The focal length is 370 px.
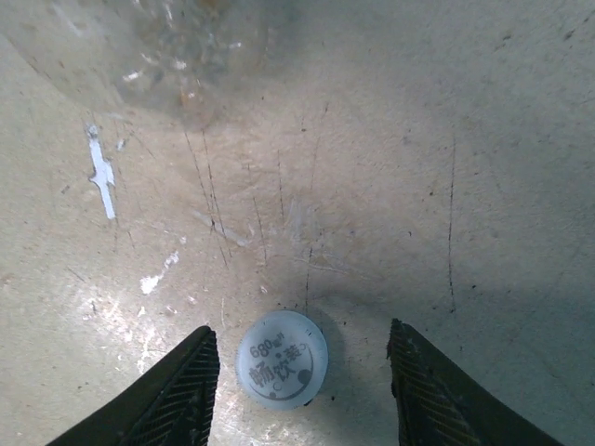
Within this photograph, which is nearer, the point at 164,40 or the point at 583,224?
the point at 583,224

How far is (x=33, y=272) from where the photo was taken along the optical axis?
0.448 ft

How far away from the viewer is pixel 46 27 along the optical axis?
5.79 inches

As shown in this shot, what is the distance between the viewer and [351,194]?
129 millimetres

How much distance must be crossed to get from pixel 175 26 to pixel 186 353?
0.414ft

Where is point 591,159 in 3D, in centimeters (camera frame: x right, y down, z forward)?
(10.1, -2.1, 12.4)

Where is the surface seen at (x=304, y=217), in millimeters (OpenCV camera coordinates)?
(2, -1, 130)

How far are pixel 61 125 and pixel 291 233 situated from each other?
0.330 feet

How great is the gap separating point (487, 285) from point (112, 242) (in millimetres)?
134

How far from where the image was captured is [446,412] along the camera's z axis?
6.0 cm

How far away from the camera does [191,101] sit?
13.8 centimetres

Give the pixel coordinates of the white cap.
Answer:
[282, 360]

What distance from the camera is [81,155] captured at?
140mm

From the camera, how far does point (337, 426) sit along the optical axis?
0.122 metres

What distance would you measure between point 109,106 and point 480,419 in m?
0.153

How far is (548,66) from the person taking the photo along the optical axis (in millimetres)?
128
